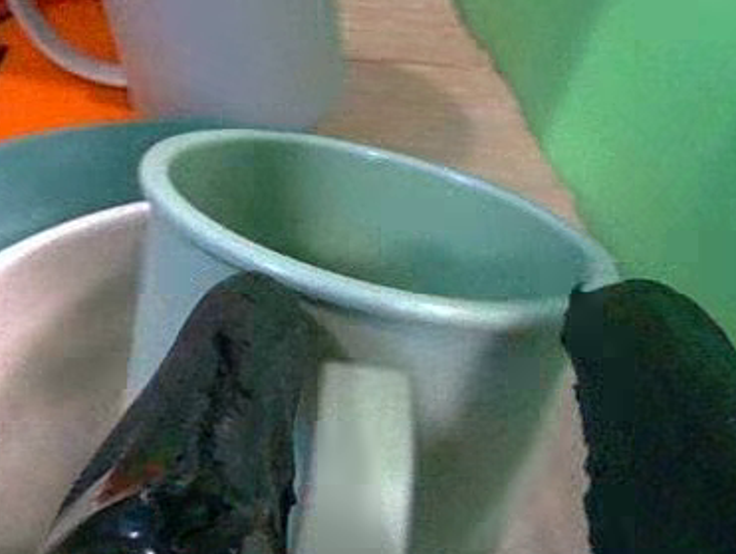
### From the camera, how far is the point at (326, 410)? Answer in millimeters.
96 mm

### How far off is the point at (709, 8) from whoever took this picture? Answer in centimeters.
23.0 cm

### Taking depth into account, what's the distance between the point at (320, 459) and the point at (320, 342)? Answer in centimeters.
2.2 cm

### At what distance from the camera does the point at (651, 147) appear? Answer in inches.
10.1 in

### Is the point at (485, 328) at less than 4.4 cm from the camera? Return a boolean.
false

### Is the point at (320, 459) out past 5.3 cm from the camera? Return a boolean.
true

